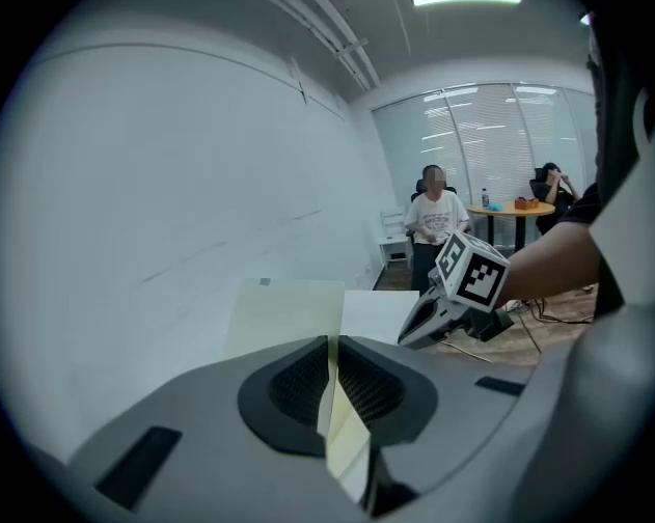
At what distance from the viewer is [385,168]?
6.413 ft

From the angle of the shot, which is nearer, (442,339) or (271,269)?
(442,339)

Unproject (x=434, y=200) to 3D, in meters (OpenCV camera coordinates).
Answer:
(0.898, -0.511, 1.113)

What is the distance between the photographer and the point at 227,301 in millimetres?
523

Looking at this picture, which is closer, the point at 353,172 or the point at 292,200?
the point at 292,200

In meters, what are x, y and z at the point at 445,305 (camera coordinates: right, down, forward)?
(0.161, 0.061, 0.179)

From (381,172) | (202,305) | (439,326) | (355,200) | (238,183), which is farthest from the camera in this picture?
(381,172)

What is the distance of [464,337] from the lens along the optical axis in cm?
83.1

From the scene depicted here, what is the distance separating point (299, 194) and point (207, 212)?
0.536m

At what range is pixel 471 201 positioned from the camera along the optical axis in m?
1.559

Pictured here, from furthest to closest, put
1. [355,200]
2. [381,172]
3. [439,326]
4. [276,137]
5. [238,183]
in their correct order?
[381,172] → [355,200] → [276,137] → [238,183] → [439,326]

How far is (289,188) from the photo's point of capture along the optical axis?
0.815 meters

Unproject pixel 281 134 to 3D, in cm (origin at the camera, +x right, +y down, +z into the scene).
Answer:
(-27.9, -76.8, 77.2)

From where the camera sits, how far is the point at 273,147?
2.375 feet

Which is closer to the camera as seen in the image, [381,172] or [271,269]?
[271,269]

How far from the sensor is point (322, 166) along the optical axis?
1.093 metres

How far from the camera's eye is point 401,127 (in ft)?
5.259

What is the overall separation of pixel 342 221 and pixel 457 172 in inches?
70.62

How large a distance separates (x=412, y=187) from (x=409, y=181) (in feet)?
0.319

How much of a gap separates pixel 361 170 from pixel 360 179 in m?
0.176

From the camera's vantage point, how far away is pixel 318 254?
0.988 m

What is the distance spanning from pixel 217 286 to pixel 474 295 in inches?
26.33

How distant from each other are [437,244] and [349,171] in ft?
3.634
